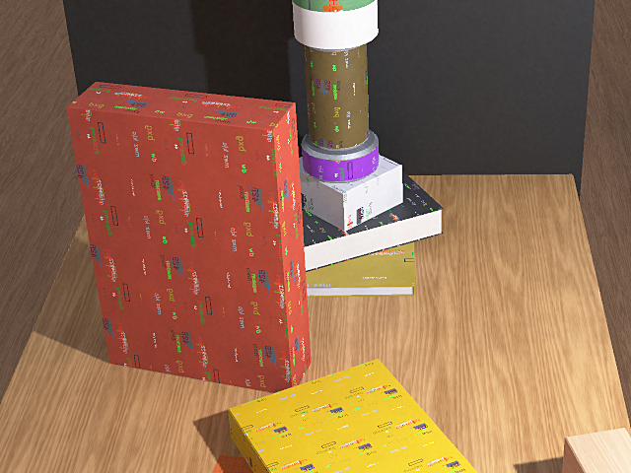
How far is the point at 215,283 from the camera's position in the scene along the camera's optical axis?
3.726 feet

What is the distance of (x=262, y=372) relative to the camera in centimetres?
117.5

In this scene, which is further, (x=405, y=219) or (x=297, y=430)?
(x=405, y=219)

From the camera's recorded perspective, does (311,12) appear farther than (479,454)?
Yes

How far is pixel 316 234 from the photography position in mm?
1341

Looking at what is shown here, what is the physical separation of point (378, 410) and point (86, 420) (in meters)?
0.281

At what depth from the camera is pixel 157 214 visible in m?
1.115

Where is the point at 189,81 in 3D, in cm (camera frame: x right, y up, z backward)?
(-15.3, 18.9, -149.1)

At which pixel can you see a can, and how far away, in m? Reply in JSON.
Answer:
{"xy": [340, 161], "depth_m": 1.316}

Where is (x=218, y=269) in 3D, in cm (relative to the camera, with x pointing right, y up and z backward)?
(-8.9, -3.0, -112.6)

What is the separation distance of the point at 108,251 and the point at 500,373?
0.395 metres

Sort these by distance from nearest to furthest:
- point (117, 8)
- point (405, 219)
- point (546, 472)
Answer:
1. point (546, 472)
2. point (405, 219)
3. point (117, 8)

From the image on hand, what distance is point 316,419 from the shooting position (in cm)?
109.6

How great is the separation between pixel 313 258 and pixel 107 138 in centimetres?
32.6

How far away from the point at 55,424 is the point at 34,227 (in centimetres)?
158.4

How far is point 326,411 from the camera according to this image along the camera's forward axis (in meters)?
1.105

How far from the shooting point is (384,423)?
3.568 feet

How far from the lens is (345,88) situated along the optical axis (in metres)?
1.283
